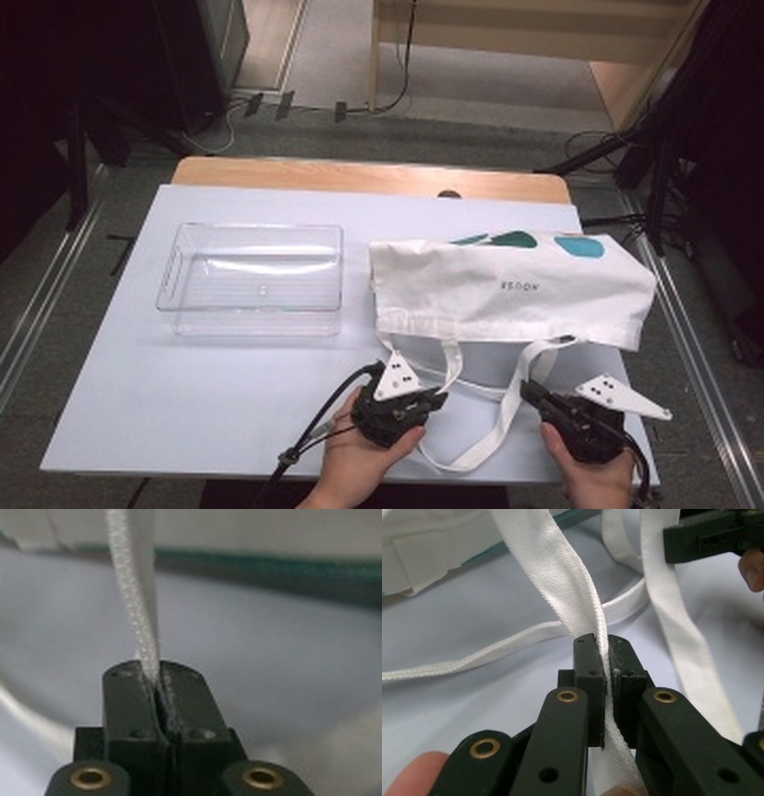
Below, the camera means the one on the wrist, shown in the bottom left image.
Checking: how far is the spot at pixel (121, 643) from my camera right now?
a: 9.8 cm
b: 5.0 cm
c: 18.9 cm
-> c
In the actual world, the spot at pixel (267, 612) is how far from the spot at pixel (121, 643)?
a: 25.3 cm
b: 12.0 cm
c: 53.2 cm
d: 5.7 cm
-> d
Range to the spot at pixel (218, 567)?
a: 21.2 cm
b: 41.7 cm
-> a
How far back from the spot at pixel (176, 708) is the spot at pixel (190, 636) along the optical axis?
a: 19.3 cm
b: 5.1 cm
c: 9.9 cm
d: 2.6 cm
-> c
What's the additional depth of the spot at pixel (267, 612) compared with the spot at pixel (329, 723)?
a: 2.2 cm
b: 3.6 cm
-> b
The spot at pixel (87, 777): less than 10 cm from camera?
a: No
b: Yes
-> b
